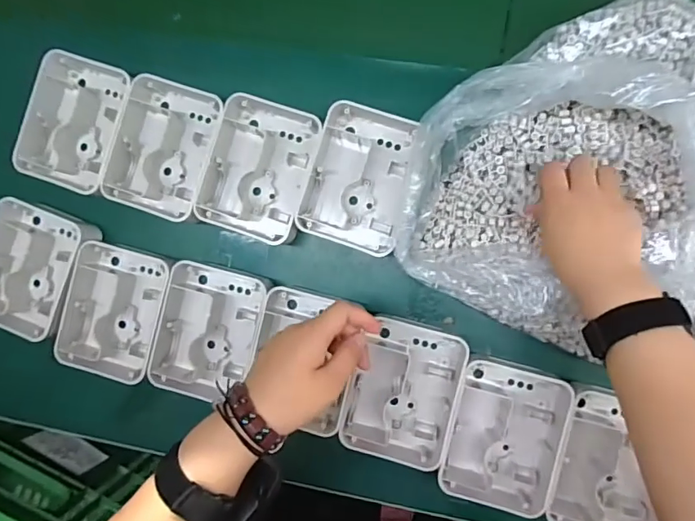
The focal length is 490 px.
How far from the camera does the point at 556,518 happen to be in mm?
442

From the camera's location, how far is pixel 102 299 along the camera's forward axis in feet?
1.71

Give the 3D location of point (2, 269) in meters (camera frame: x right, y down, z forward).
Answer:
(-0.367, 0.010, 0.514)

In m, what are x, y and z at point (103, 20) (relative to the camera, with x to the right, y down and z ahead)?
(-0.292, -0.286, 0.580)

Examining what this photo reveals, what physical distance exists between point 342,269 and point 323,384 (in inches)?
6.99

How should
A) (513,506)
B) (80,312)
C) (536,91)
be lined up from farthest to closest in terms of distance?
(80,312)
(513,506)
(536,91)

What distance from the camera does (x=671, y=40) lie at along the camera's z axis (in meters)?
0.41

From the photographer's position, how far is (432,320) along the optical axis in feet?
1.60

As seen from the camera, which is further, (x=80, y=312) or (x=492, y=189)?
(x=80, y=312)

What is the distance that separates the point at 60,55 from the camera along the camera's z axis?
471 millimetres

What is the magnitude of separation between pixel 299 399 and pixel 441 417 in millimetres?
198

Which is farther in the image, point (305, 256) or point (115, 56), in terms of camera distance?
point (115, 56)

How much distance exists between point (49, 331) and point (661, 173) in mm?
589

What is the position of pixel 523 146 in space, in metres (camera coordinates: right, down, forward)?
(0.166, -0.107, 0.460)

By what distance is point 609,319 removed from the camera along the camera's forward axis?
34.4 cm

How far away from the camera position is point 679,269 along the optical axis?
392 millimetres

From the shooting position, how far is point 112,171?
0.48 meters

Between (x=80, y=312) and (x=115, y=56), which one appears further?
(x=115, y=56)

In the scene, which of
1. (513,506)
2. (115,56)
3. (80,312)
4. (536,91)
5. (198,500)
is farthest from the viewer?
(115,56)

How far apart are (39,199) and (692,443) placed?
555 millimetres

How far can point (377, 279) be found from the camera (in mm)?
497

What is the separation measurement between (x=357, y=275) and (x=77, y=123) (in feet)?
1.07

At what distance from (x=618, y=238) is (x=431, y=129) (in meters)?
0.17
